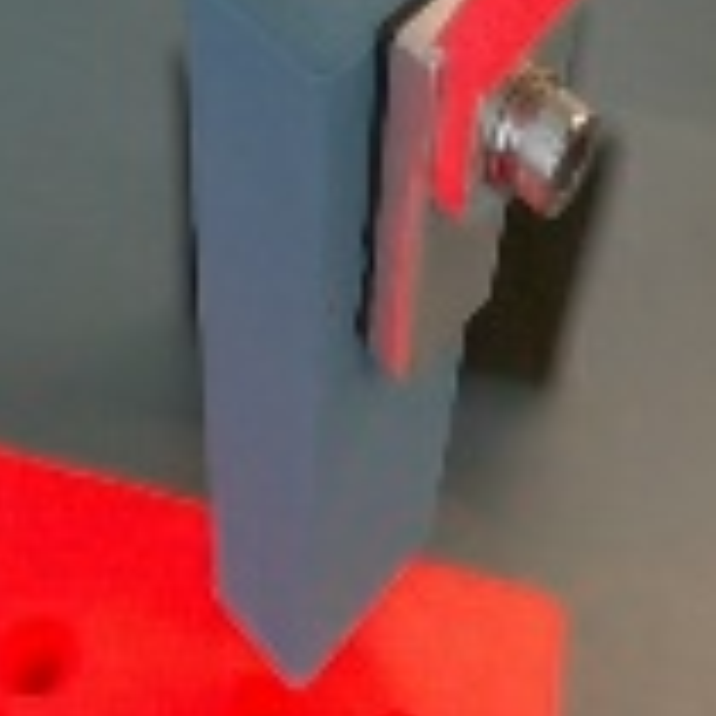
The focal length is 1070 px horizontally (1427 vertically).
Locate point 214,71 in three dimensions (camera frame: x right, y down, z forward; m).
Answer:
(-0.017, -0.026, 0.129)

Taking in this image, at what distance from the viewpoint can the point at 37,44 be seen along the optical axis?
40.3cm

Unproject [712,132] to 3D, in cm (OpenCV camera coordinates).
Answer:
(13.0, -6.2, 40.7)

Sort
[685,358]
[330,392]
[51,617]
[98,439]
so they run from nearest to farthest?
1. [330,392]
2. [51,617]
3. [98,439]
4. [685,358]

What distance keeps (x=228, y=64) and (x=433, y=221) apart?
0.028 metres

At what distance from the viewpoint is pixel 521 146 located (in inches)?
4.52

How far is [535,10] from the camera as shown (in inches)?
4.42

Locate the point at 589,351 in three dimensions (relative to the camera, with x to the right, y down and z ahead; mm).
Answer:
(74, -1, 349)

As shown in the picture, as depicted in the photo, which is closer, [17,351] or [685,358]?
[17,351]

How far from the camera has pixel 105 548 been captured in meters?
0.240

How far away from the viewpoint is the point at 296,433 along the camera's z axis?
0.150 meters

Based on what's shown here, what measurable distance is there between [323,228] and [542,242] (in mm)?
187

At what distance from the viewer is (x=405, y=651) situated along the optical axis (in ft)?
0.768

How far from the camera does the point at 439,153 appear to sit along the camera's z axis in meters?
0.120

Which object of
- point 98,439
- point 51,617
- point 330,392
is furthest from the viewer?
point 98,439

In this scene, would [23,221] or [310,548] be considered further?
[23,221]

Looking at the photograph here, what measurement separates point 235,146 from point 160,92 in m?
0.274

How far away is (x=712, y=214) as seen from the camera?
1.265 ft

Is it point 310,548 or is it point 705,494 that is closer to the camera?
point 310,548

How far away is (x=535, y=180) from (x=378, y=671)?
0.133m

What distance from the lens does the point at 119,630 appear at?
230 mm

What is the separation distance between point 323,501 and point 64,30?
29.2cm

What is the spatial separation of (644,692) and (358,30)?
0.208m
